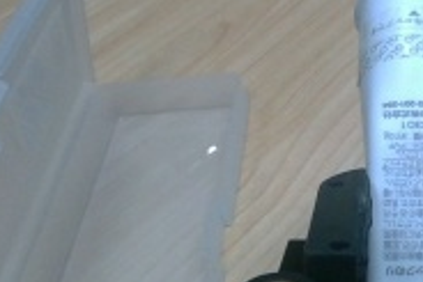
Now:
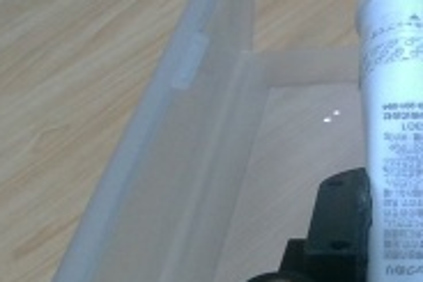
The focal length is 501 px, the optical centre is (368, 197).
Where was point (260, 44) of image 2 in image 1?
[113, 73]
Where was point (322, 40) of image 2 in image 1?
[174, 68]
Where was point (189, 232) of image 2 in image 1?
[24, 262]
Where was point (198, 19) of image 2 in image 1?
[1, 67]
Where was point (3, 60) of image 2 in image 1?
out of view
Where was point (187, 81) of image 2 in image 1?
out of view
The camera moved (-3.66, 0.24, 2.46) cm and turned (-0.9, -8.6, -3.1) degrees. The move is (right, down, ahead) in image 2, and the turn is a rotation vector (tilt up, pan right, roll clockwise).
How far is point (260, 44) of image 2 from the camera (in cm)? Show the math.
Match in image 1: (113, 73)
Lens distortion: small
With the camera's turn undone = (113, 73) rotated by (0.9, 8.6, 3.1) degrees = (207, 61)
Shift in x = 207 − 260 = -53 px
Pixels from centre = 207 − 368 = -161 px
Depth = (focal length × move right − pixels from centre × move ahead) ÷ shift = (501 × (-3.66) − (-161) × 2.46) ÷ (-53) = (-1833.66 − (-396.06)) ÷ (-53) = -1437.6 ÷ (-53) = 27.1 cm
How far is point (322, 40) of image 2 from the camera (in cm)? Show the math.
Match in image 1: (174, 68)
Lens distortion: small
With the camera's turn undone = (174, 68) rotated by (0.9, 8.6, 3.1) degrees = (263, 57)
Shift in x = 263 − 322 = -59 px
Pixels from centre = 263 − 368 = -105 px
Depth = (focal length × move right − pixels from centre × move ahead) ÷ shift = (501 × (-3.66) − (-105) × 2.46) ÷ (-59) = (-1833.66 − (-258.3)) ÷ (-59) = -1575.36 ÷ (-59) = 26.7 cm
